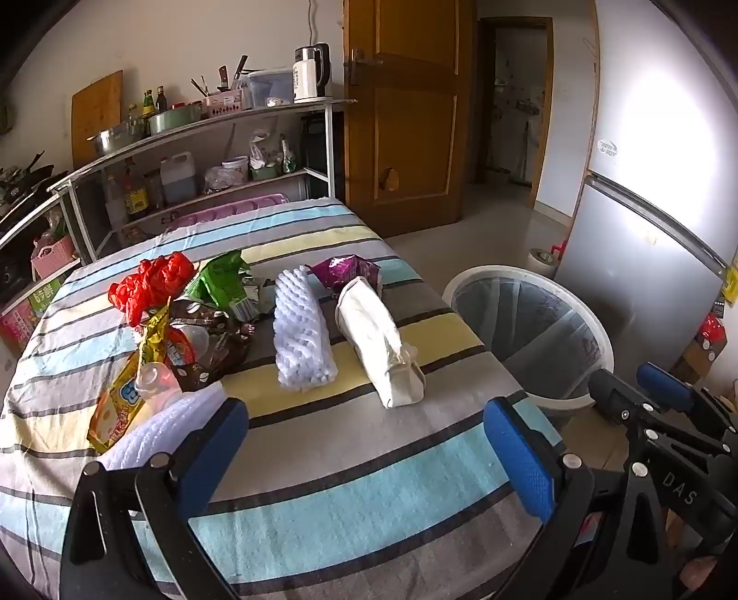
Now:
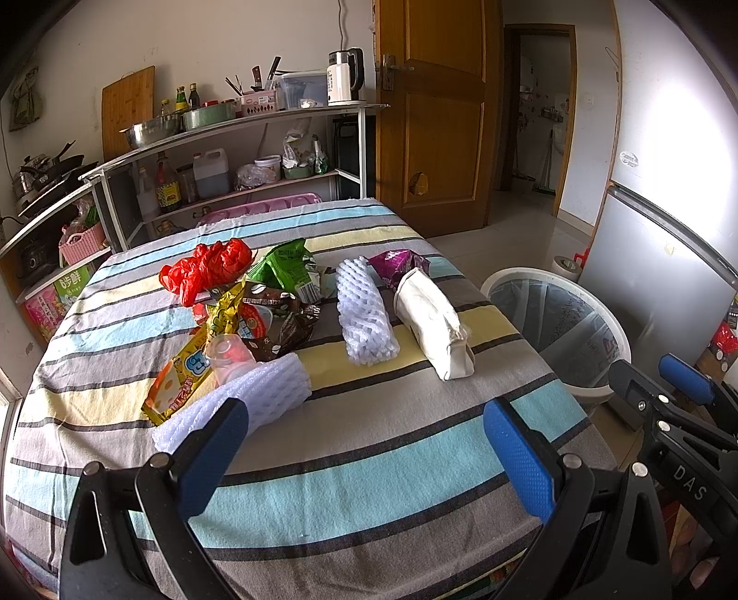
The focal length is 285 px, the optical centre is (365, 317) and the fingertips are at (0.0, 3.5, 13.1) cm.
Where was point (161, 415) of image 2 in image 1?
[104, 445]
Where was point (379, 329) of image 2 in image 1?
[310, 353]
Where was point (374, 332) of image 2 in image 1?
[304, 356]
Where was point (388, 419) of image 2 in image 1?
[321, 455]
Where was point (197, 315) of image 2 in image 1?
[140, 336]
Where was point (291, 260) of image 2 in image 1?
[226, 274]
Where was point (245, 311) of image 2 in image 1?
[173, 336]
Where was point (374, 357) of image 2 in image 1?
[308, 381]
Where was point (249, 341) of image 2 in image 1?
[178, 368]
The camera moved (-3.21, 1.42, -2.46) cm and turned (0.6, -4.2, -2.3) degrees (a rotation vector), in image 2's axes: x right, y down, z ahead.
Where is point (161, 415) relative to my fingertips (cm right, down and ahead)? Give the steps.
In image 1: (104, 445)
Lens distortion: too large to triangulate
Depth ≈ 15.7 cm
Right of the camera ≈ -14.7 cm
Down from the camera ≈ 7.1 cm
From the fingertips = (right, down, depth) − fingertips = (-14.7, 7.1, 15.7) − (0.0, 3.5, 13.1) = (-14.7, 3.6, 2.6) cm
Is that point where the fingertips would close? no
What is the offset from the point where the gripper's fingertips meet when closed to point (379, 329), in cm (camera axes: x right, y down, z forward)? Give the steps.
In image 1: (310, 353)
Lens distortion: small
Corrected for the turn = (310, 353) rotated by (-0.6, 4.2, 2.3) degrees = (330, 354)
Disparity in x = 330 − 379 = -49 px
Pixels from centre = 330 − 365 = -35 px
Depth = (focal length × move right − pixels from centre × move ahead) / disparity = (285 × (-3.21) − (-35) × (-2.46)) / (-49) = (-914.85 − 86.1) / (-49) = -1000.95 / (-49) = 20.4 cm
Right of the camera = (x − centre x) × depth / focal length = (379 − 365) × 20.4 / 285 = 1.0 cm
Down from the camera = (y − centre y) × depth / focal length = (329 − 317) × 20.4 / 285 = 0.9 cm
From the fingertips = (right, down, depth) − fingertips = (1.0, 0.9, 20.4) − (0.0, 3.5, 13.1) = (1.0, -2.6, 7.3) cm
Is that point where the fingertips would close? no
